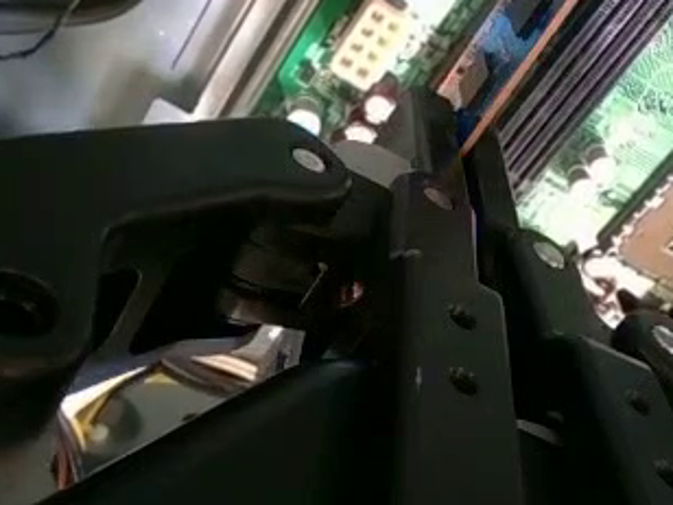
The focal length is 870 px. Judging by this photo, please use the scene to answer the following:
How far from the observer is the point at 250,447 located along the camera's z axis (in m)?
0.075

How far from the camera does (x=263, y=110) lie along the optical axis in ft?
0.694

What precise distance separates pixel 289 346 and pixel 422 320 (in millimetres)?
31

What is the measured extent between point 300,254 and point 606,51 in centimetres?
11.5

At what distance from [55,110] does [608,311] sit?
158mm

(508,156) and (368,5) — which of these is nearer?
(368,5)

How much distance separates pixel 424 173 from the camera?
0.125 m

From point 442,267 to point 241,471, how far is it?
0.123ft

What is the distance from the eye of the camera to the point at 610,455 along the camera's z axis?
3.23 inches

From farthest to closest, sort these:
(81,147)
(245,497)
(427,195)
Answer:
(427,195) → (81,147) → (245,497)

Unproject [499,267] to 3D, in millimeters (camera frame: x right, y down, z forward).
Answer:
(23, 2, 121)

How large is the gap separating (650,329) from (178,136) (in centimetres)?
6.7

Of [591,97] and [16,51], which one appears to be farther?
[16,51]

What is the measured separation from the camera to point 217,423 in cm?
7.7

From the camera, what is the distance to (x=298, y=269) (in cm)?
11.0

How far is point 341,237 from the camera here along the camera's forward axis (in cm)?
11.0

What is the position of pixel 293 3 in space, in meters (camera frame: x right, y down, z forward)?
(-0.010, -0.060, 0.206)

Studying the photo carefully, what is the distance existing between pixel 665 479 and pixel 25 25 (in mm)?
179

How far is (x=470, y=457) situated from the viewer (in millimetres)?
73

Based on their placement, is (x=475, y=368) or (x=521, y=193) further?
(x=521, y=193)

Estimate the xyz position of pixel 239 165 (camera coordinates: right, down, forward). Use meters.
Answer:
(-0.011, -0.010, 0.102)

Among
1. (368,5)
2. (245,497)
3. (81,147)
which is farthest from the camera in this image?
(368,5)

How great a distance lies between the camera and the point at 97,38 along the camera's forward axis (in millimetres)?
220
